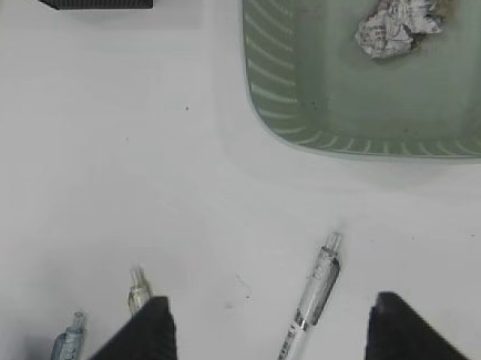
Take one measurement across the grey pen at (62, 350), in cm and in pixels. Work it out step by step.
Actual size ≈ 1.8 cm
Endpoints: (52, 348), (79, 355)
Apparent size = sqrt((79 - 52)^2 + (355 - 348)^2) = 28 px
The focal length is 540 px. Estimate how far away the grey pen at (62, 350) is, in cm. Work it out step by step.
Depth = focal length * actual size / apparent size = 540 * 1.8 / 28 = 34.7 cm
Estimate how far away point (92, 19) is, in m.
0.366
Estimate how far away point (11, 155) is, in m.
0.381
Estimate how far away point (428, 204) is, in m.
0.330
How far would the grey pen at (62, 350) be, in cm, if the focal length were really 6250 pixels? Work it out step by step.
Depth = focal length * actual size / apparent size = 6250 * 1.8 / 28 = 401.8 cm
